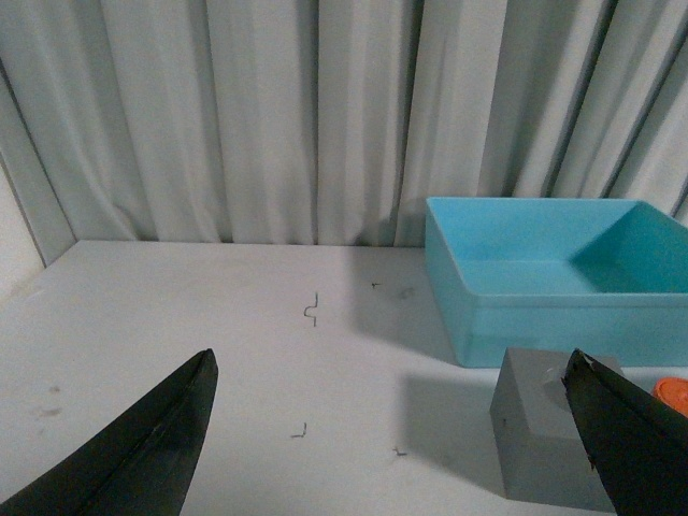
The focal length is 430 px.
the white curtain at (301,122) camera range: 569 millimeters.
